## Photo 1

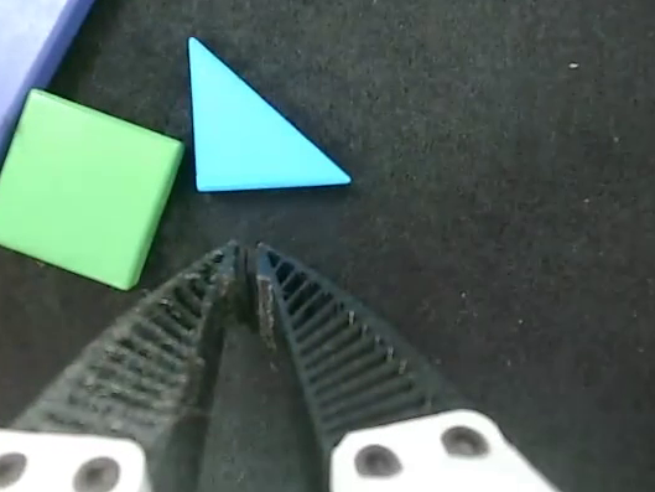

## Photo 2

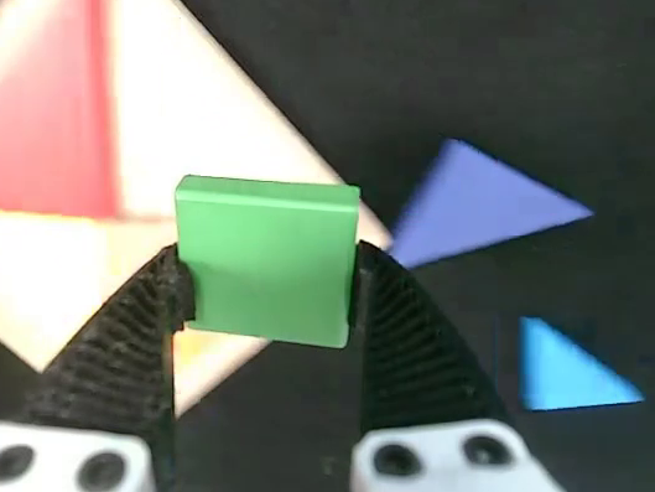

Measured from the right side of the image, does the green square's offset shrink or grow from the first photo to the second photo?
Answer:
shrink
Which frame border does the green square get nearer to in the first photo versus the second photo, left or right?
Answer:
left
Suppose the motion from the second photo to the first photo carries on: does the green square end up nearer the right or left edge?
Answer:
left
